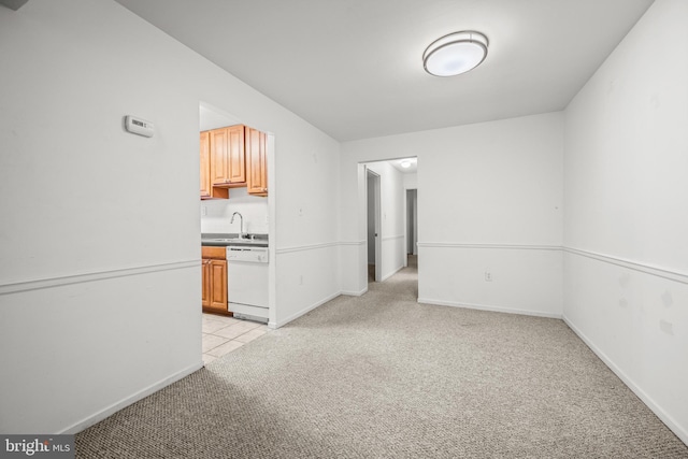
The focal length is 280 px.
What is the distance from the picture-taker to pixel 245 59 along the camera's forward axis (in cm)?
226

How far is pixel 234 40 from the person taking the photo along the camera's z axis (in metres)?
2.02

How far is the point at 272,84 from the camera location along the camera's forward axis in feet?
8.73

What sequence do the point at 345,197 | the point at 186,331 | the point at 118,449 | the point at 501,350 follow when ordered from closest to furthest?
the point at 118,449 < the point at 186,331 < the point at 501,350 < the point at 345,197

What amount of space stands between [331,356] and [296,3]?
8.39 feet

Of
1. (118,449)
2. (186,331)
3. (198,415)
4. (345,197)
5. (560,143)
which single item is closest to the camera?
(118,449)

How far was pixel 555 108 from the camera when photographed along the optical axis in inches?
127

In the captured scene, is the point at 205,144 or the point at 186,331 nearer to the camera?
the point at 186,331

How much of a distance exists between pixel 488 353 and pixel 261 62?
313cm

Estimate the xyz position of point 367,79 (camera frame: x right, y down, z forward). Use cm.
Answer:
(21, -139, 256)

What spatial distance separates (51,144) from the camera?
4.61 ft

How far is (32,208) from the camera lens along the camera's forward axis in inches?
52.9

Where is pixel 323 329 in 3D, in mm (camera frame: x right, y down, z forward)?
(-226, 1080, 3008)

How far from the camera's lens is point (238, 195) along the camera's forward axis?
4180 mm

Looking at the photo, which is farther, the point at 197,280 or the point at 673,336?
the point at 197,280

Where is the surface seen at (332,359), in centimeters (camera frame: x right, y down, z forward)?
(-9, 109, 233)

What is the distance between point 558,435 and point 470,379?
59 cm

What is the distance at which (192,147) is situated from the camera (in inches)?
84.4

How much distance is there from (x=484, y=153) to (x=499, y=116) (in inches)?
18.0

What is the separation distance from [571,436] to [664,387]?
26.2 inches

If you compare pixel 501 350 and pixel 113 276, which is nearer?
pixel 113 276

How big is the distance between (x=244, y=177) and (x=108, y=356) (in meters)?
2.42

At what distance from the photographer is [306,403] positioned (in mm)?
1735
